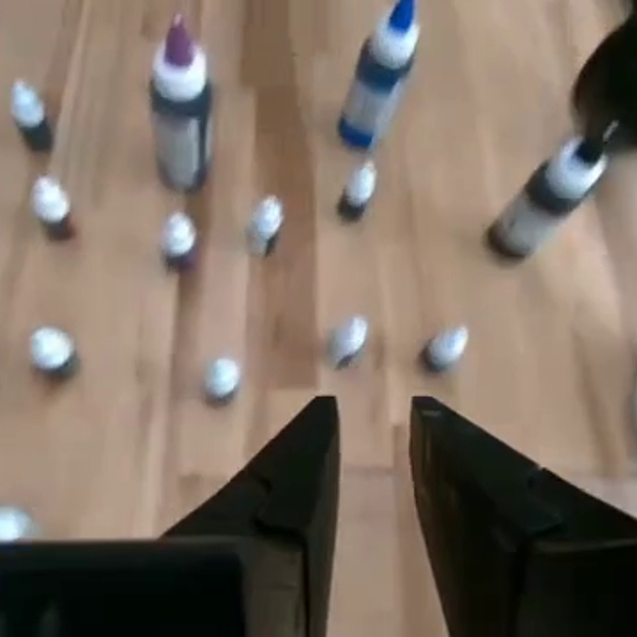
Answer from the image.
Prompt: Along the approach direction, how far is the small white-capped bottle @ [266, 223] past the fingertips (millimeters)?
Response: 249 millimeters.

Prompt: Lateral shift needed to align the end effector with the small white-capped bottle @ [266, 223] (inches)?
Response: 1.9 inches to the left.

